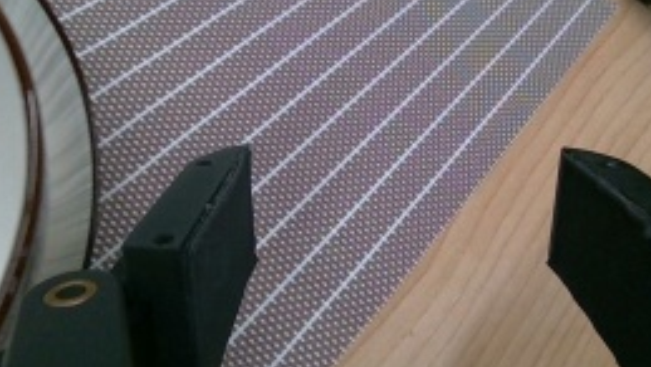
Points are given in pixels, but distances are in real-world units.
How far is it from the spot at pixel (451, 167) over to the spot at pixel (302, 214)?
About 5.7 centimetres apart.

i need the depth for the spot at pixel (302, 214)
Somewhere near 16.5 centimetres.

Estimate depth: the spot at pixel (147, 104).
Depth: 16.3 centimetres.

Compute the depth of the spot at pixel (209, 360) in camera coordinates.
7.8 centimetres or so.

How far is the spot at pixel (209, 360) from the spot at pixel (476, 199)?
approx 12.8 centimetres

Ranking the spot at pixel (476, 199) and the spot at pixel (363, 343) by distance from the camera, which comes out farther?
That's the spot at pixel (476, 199).

